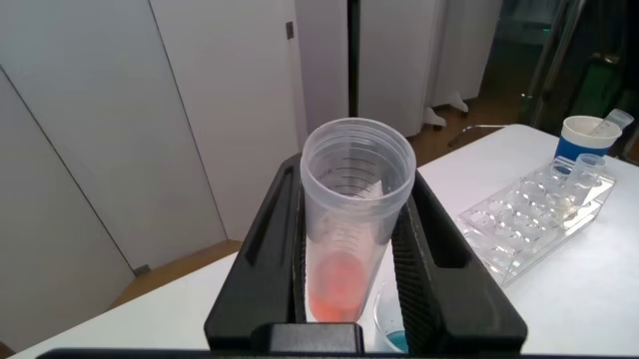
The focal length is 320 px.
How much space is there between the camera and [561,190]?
0.448m

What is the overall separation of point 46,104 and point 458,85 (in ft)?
7.356

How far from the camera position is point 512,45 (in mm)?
3191

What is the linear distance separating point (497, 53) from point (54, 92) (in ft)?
11.193

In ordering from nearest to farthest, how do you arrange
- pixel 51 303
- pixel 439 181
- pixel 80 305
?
pixel 439 181
pixel 51 303
pixel 80 305

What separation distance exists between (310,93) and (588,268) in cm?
97.9

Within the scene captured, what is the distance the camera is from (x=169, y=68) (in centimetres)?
100.5

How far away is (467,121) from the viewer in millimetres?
2134

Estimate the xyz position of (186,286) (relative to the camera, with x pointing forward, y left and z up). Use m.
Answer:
(0.446, 0.177, -0.150)

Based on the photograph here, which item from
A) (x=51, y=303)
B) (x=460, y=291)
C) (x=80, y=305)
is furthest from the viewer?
(x=80, y=305)

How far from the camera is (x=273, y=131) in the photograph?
3.508 feet

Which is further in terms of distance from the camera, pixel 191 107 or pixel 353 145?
pixel 191 107

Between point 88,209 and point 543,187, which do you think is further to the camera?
point 88,209

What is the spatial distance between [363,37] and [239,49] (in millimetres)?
809

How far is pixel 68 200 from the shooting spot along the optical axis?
1.047 metres

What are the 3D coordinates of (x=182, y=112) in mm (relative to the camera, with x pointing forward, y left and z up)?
(1094, 448, 226)

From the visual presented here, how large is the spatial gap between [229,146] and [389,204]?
3.663 feet

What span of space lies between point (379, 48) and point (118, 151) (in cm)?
123.4

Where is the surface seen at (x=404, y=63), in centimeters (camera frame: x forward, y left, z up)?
(167.0, -47.2, 59.8)

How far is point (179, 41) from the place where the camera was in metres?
0.953

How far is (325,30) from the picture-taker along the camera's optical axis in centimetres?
108.9

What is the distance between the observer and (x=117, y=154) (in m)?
1.071
